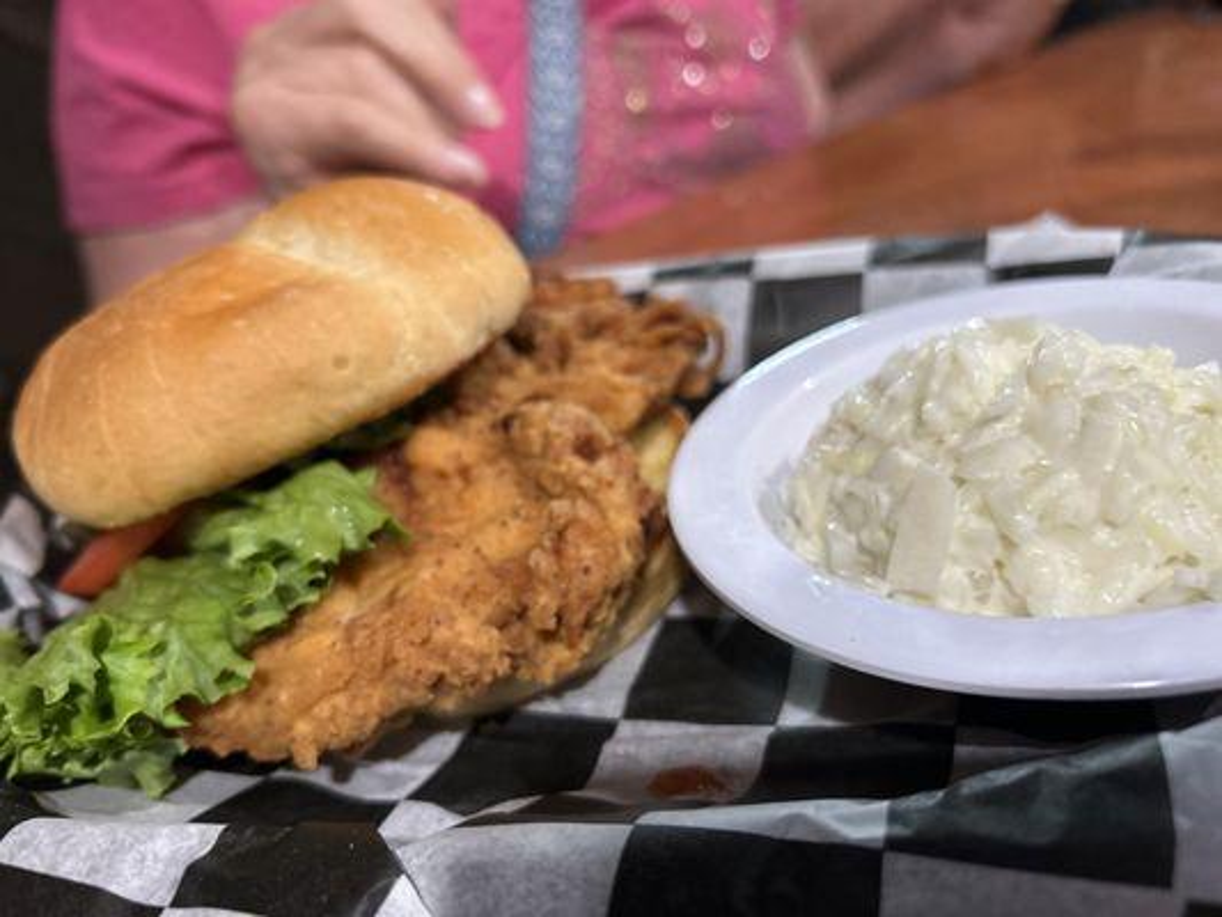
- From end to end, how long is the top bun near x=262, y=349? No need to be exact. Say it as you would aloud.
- Five inches
